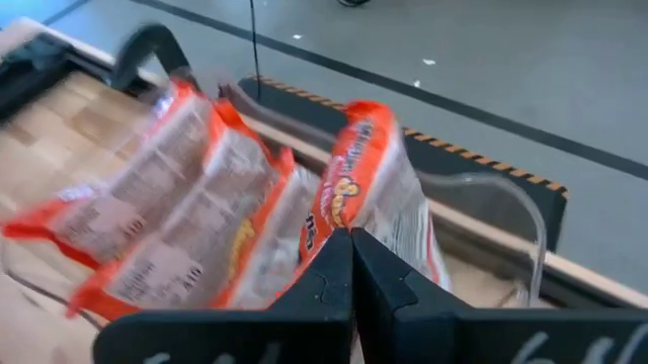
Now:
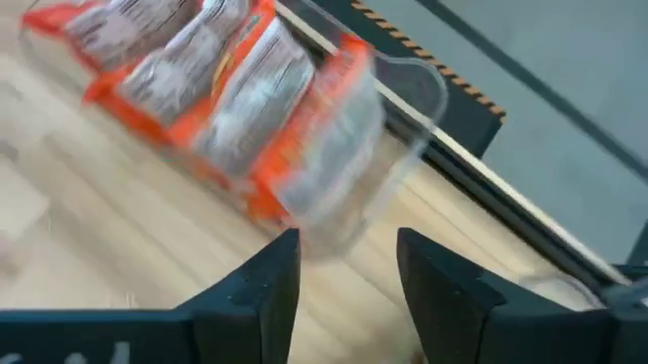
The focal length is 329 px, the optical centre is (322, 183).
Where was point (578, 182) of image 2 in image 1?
out of view
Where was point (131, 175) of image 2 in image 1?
out of view
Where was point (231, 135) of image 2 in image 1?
hidden
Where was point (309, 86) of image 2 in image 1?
hidden
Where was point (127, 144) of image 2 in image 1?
hidden
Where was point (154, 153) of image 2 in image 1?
hidden
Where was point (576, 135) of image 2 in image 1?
out of view
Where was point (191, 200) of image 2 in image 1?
out of view
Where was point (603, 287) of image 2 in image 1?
out of view
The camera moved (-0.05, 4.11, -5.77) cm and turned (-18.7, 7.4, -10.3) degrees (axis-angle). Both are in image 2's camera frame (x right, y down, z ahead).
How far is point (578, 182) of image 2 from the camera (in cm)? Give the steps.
Same point in image 1: out of view, so can't triangulate
Depth ~ 123.9 cm
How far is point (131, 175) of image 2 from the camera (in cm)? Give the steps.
Same point in image 1: out of view, so can't triangulate
Depth ~ 29.3 cm
